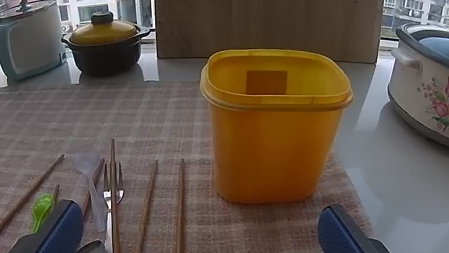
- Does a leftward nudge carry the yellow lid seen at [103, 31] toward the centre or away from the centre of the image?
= away from the centre
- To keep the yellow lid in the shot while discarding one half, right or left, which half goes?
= right
